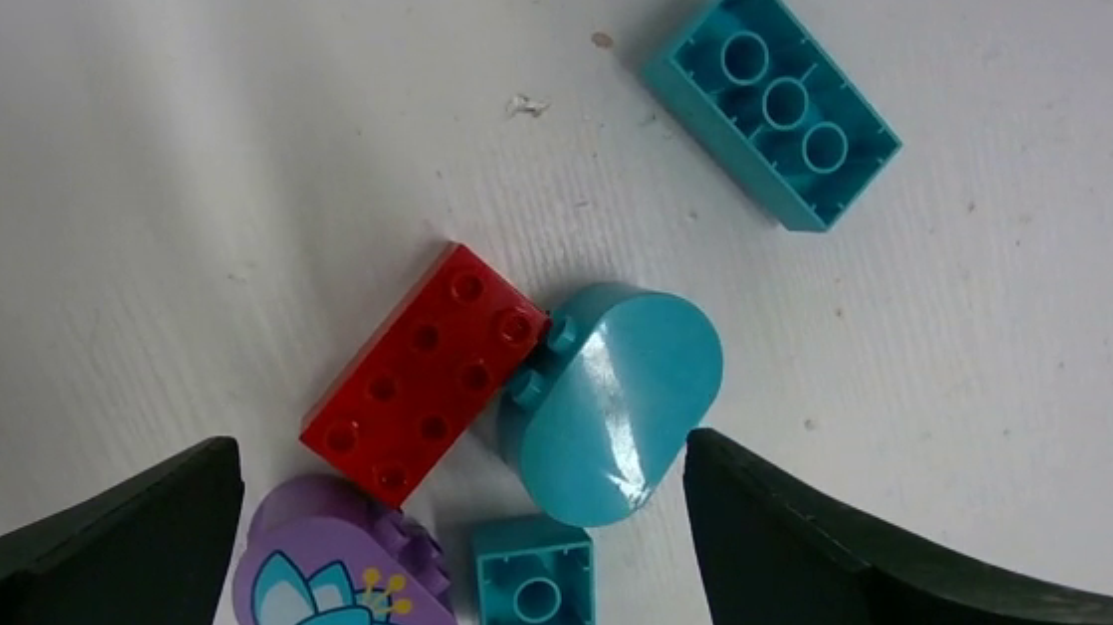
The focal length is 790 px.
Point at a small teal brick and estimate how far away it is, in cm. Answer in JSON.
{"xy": [745, 78], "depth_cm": 20.0}
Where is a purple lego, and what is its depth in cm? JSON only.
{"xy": [341, 586], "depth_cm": 19.2}
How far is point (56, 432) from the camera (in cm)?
20.3
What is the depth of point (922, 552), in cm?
8.6
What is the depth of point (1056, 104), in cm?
23.9
